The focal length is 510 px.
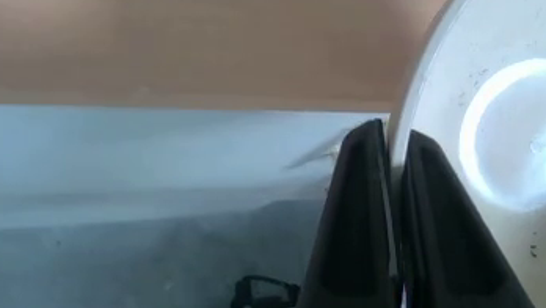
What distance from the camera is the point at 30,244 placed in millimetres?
859

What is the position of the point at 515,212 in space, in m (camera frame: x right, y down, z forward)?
(0.091, 0.022, 0.181)

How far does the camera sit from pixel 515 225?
0.593 ft

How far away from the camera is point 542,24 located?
16.2cm

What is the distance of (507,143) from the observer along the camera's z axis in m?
0.18

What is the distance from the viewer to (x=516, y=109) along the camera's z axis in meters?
0.17

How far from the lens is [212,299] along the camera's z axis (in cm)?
91.9

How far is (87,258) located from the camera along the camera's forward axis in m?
0.88

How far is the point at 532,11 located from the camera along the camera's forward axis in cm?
15.7

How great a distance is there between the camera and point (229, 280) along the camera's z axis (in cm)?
93.4
